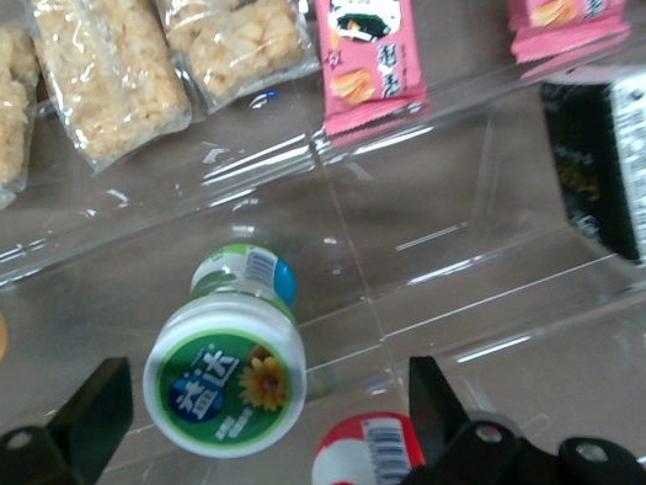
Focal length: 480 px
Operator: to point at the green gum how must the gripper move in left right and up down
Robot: Left: 15 millimeters, down: 4 millimeters.
